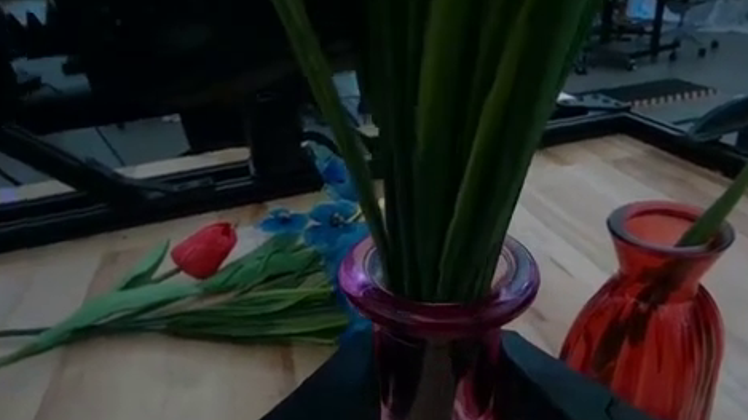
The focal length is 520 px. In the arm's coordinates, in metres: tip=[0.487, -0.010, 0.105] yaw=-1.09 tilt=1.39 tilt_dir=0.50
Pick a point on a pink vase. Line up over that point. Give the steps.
Pink vase: pixel (436, 393)
Going straight down, the gripper lands: below the image
Error right in the image ≈ -0.002 m
Error up in the image ≈ -0.018 m (measured in the arm's xy plane; from this camera angle, the point appears above the landing spot)
Image right, in the arm's axes = (cos(yaw), sin(yaw)) = (cos(-1.09), sin(-1.09)) = (0.462, -0.887)
Image up, in the arm's axes = (-sin(yaw), cos(yaw)) = (0.887, 0.462)
Move = error right · image right + error up · image up = -0.002 · (0.462, -0.887) + (-0.018) · (0.887, 0.462) = (-0.017, -0.007) m
New position = tip + move = (0.487, -0.010) + (-0.017, -0.007) = (0.470, -0.017) m
Length of the move = √((-0.017)² + (-0.007)²) = 0.018 m
Lined up already (within 0.02 m)? 0.018 < 0.02, so yes
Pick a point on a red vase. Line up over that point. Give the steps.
Red vase: pixel (659, 318)
Going straight down, the gripper lands: below the image
Error right in the image ≈ 0.075 m
Error up in the image ≈ 0.052 m
Image right, in the arm's axes = (cos(yaw), sin(yaw)) = (cos(-1.09), sin(-1.09)) = (0.462, -0.887)
Image up, in the arm's axes = (-sin(yaw), cos(yaw)) = (0.887, 0.462)
Move = error right · image right + error up · image up = 0.075 · (0.462, -0.887) + 0.052 · (0.887, 0.462) = (0.081, -0.043) m
New position = tip + move = (0.487, -0.010) + (0.081, -0.043) = (0.568, -0.053) m
Length of the move = √(0.081² + (-0.043)²) = 0.092 m
Lined up already (within 0.02 m)? 0.092 ≥ 0.02, so no
